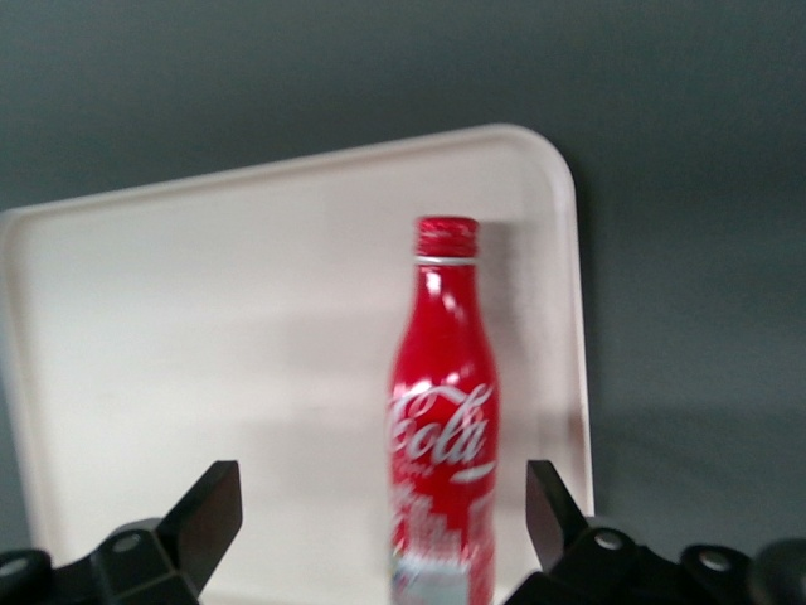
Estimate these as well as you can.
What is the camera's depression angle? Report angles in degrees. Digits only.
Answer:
72
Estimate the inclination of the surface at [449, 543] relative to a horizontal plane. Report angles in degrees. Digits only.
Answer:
21
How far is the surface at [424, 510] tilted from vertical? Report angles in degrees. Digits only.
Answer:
84
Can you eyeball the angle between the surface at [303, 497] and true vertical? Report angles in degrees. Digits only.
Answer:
90
